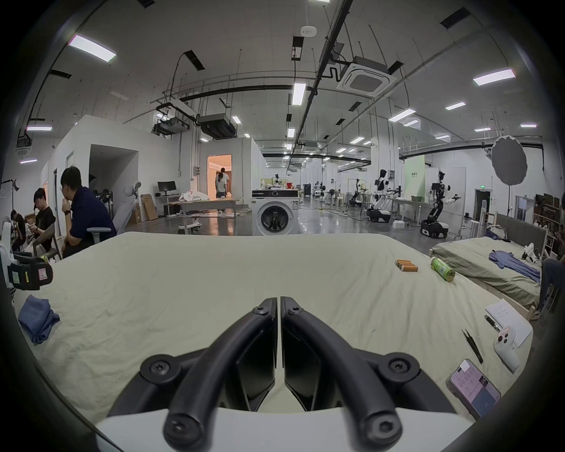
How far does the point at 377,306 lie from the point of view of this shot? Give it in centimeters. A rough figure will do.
around 36 centimeters
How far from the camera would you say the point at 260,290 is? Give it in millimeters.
around 455 millimeters
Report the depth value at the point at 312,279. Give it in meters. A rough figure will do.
around 0.52 meters
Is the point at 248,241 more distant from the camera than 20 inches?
yep
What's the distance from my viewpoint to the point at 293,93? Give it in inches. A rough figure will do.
around 133 inches
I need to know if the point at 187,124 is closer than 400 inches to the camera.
yep
